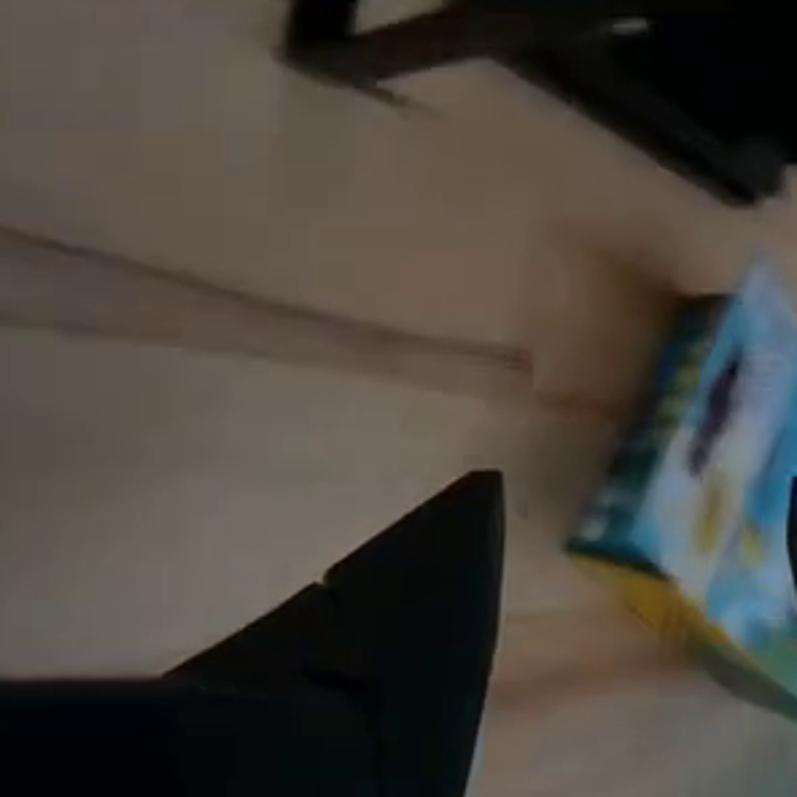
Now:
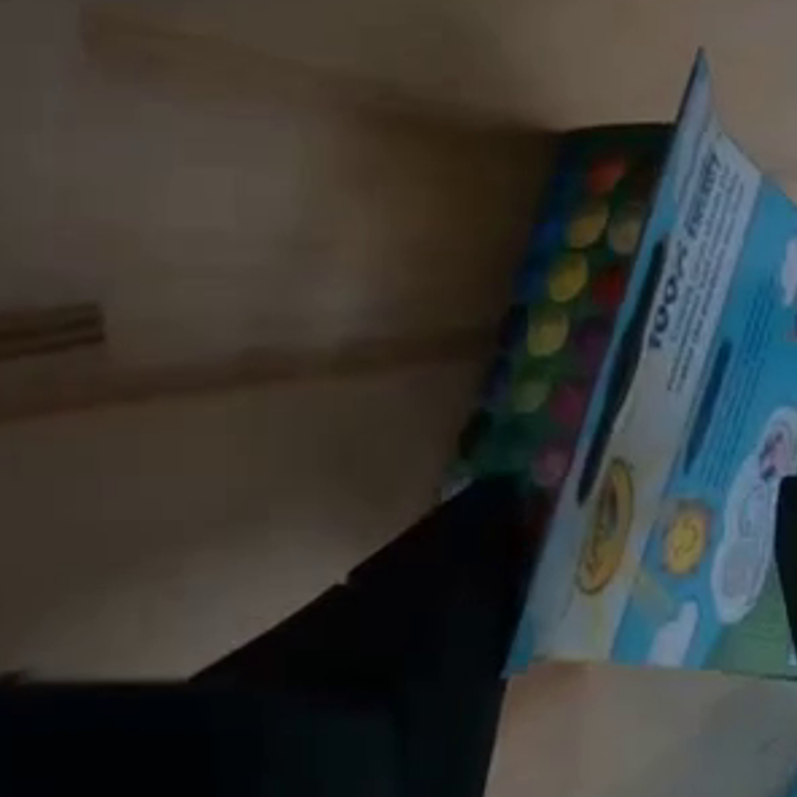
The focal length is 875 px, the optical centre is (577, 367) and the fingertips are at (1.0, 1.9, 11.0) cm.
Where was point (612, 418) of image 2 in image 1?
[710, 448]
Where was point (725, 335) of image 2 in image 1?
[784, 419]
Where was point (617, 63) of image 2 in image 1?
[732, 267]
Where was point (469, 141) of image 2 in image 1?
[644, 294]
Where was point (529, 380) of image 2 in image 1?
[661, 427]
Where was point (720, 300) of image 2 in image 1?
[781, 397]
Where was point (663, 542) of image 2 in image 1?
[740, 542]
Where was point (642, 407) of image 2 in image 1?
[731, 448]
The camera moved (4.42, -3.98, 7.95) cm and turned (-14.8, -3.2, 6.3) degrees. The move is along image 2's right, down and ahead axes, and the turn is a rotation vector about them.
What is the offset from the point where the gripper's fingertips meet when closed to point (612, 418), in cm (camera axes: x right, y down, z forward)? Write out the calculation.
Match in image 1: (710, 448)
Lens distortion: small
Without the rotation = (710, 448) rotated by (14.8, 3.2, -6.3) degrees = (758, 202)
Disparity in y = 202 - 418 = -216 px
Pixels from centre = 202 - 367 = -165 px
Depth = (focal length * move down - pixels from centre * move ahead) / disparity = (875 * (-3.98) - (-165) * 7.95) / (-216) = (-3482.5 - (-1311.75)) / (-216) = -2170.75 / (-216) = 10.0 cm
Right of the camera = (x - centre x) * depth / focal length = (612 - 577) * 10.0 / 875 = 0.4 cm
Down from the camera = (y - centre y) * depth / focal length = (418 - 367) * 10.0 / 875 = 0.6 cm
Offset = (right, down, depth) - fingertips = (0.4, 0.6, 10.0) - (1.0, 1.9, 11.0) = (-0.6, -1.3, -1.0) cm
Between the fingers? maybe
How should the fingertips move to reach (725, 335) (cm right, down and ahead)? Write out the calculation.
Match in image 1: (784, 419)
Lens distortion: small
Without the rotation = (784, 419) rotated by (14.8, 3.2, -6.3) degrees = (834, 163)
Disparity in y = 163 - 335 = -172 px
Pixels from centre = 163 - 367 = -204 px
Depth = (focal length * move down - pixels from centre * move ahead) / disparity = (875 * (-3.98) - (-204) * 7.95) / (-172) = (-3482.5 - (-1621.8)) / (-172) = -1860.7 / (-172) = 10.8 cm
Right of the camera = (x - centre x) * depth / focal length = (725 - 577) * 10.8 / 875 = 1.8 cm
Down from the camera = (y - centre y) * depth / focal length = (335 - 367) * 10.8 / 875 = -0.4 cm
Offset = (right, down, depth) - fingertips = (1.8, -0.4, 10.8) - (1.0, 1.9, 11.0) = (0.8, -2.3, -0.2) cm
Between the fingers? no
